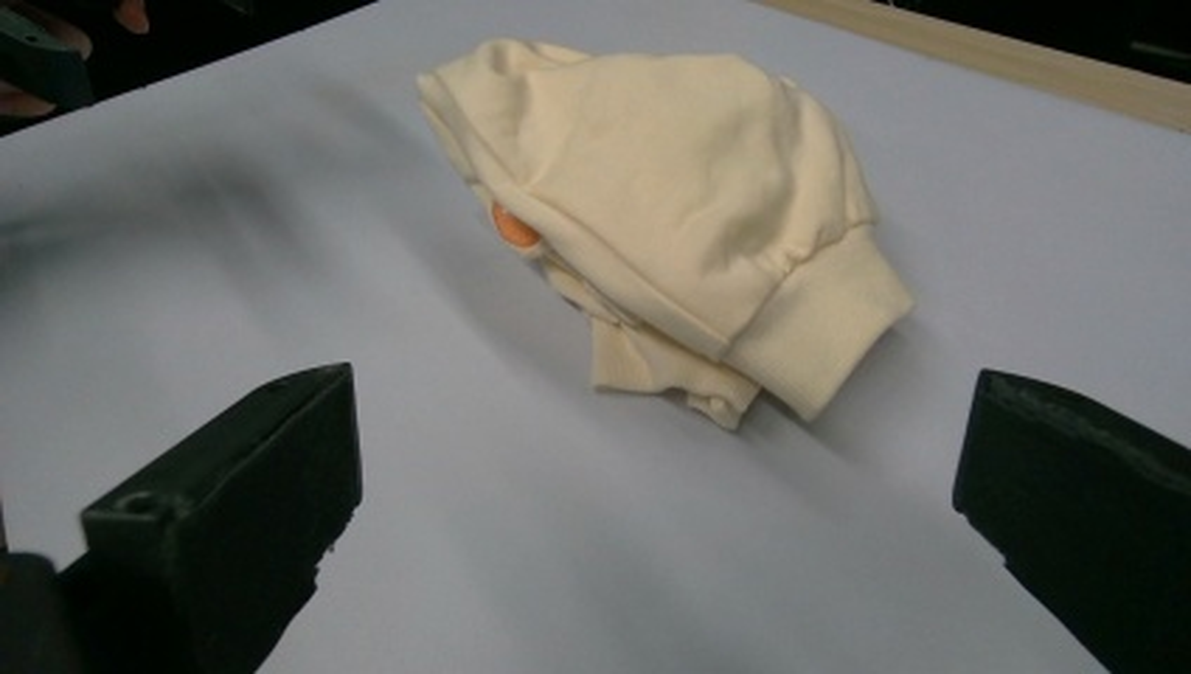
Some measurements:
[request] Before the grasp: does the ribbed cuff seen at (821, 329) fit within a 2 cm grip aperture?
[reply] No.
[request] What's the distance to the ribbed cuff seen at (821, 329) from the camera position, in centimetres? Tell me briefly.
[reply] The distance between the lens and the ribbed cuff seen at (821, 329) is 20 cm.
